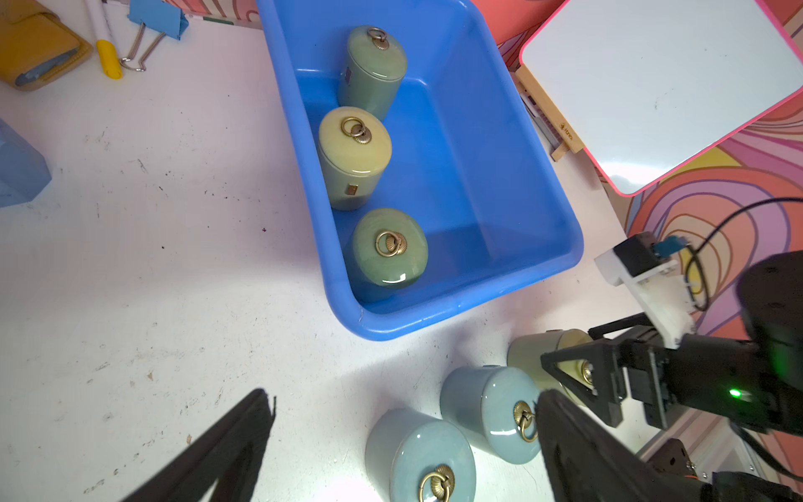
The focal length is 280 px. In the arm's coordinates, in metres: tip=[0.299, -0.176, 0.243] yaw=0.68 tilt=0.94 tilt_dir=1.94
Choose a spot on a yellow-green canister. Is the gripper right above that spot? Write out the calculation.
Yellow-green canister: at (386, 252)
Where the gripper would land: (317, 386)
Error right in the image ≈ 0.038 m
Error up in the image ≈ 0.108 m
Image right, in the arm's axes = (cos(yaw), sin(yaw)) = (cos(0.68), sin(0.68)) = (0.778, 0.629)
Image up, in the arm's axes = (-sin(yaw), cos(yaw)) = (-0.629, 0.778)
Move = error right × image right + error up × image up = 0.038 × (0.778, 0.629) + 0.108 × (-0.629, 0.778) = (-0.038, 0.108) m
Goal = tip + move = (0.299, -0.176) + (-0.038, 0.108) = (0.261, -0.068) m
Distance to move = √((-0.038)² + 0.108²) = 0.114 m
Lined up (within 0.02 m)? 0.114 ≥ 0.02, so no
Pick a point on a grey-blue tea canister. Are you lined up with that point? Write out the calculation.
Grey-blue tea canister: at (489, 396)
Where the gripper would land: (317, 386)
Error right in the image ≈ 0.150 m
Error up in the image ≈ -0.009 m
Image right, in the arm's axes = (cos(yaw), sin(yaw)) = (cos(0.68), sin(0.68)) = (0.778, 0.629)
Image up, in the arm's axes = (-sin(yaw), cos(yaw)) = (-0.629, 0.778)
Move = error right × image right + error up × image up = 0.150 × (0.778, 0.629) + (-0.009) × (-0.629, 0.778) = (0.122, 0.087) m
Goal = tip + move = (0.299, -0.176) + (0.122, 0.087) = (0.421, -0.089) m
Distance to move = √(0.122² + 0.087²) = 0.150 m
Lined up (within 0.02 m)? 0.150 ≥ 0.02, so no
